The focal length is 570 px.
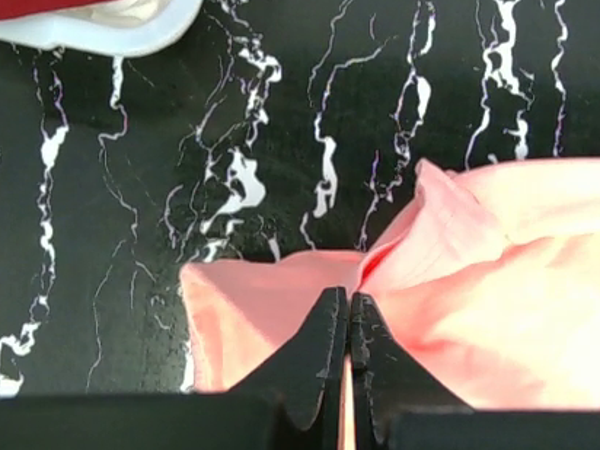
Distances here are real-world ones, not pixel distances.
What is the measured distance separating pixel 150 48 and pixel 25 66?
154mm

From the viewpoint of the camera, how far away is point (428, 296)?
13.09 inches

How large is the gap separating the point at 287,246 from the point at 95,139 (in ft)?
0.464

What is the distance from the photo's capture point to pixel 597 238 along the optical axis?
344 mm

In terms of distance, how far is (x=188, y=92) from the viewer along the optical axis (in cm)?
37.7

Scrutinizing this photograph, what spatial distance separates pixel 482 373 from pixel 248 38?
25.8cm

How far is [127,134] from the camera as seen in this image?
1.240ft

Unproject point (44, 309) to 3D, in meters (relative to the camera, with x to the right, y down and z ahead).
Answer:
(-0.161, 0.054, 0.376)

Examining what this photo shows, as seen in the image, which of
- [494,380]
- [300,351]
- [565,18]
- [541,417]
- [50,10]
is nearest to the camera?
[541,417]

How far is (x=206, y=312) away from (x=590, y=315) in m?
0.232

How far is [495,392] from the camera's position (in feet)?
1.077

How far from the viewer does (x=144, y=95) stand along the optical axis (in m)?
0.378

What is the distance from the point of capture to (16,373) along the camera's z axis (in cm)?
37.5

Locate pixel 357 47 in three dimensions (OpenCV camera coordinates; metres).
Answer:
(0.038, -0.116, 0.372)

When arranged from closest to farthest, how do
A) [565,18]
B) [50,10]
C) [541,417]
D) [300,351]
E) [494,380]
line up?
1. [541,417]
2. [300,351]
3. [50,10]
4. [494,380]
5. [565,18]

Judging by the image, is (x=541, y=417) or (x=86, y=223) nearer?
(x=541, y=417)

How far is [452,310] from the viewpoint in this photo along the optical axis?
1.082 feet

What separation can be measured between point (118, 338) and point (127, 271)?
4.3 cm

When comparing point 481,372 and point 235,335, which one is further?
point 481,372

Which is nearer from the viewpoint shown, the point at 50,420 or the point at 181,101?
the point at 50,420

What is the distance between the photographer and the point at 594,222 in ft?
1.074

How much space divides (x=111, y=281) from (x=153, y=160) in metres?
0.082

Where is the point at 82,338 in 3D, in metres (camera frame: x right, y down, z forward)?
(-0.137, 0.072, 0.374)
